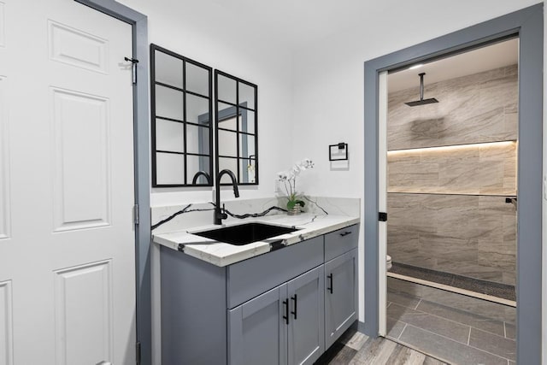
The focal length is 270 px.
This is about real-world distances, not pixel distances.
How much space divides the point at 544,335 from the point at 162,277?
6.50ft

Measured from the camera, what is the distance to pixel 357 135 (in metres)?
2.05

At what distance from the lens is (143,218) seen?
146cm

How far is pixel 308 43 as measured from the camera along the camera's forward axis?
92.2 inches

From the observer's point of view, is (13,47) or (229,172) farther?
(229,172)

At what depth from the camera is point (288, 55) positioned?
8.02 ft

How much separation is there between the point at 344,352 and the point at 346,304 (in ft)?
0.99

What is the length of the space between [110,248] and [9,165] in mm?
549

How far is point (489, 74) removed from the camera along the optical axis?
9.50 ft

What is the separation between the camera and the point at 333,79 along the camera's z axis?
2.20m

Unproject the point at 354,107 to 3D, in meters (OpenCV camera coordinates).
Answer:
(0.63, -0.58, 2.07)

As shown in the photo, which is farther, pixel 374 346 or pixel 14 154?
pixel 374 346

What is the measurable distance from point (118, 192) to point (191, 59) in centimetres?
94

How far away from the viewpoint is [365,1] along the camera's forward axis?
6.05 ft

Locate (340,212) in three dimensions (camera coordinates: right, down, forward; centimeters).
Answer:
(54, 24, 214)

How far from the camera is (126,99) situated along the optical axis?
1416mm

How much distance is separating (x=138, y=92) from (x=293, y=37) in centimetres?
144

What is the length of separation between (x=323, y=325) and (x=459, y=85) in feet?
10.1

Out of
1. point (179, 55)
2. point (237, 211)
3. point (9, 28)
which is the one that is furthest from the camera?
point (237, 211)

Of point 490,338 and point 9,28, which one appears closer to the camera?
point 9,28

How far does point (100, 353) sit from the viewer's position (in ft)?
4.36

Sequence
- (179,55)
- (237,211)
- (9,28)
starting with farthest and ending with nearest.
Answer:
(237,211)
(179,55)
(9,28)

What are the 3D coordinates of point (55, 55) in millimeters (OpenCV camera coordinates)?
(-979, -569, 1201)
